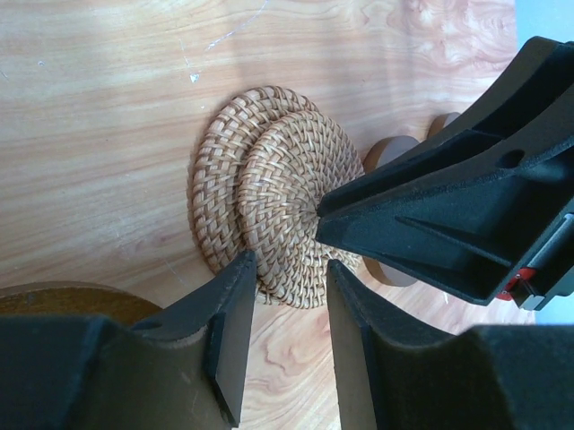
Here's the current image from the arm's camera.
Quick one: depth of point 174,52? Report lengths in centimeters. About 13.5cm.
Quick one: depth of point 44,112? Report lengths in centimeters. About 10.5cm.
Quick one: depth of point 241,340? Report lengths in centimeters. About 10.5cm.
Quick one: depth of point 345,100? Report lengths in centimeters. About 21.6cm.
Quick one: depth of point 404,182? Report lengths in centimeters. About 15.8cm.
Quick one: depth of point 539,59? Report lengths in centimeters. About 13.5cm.
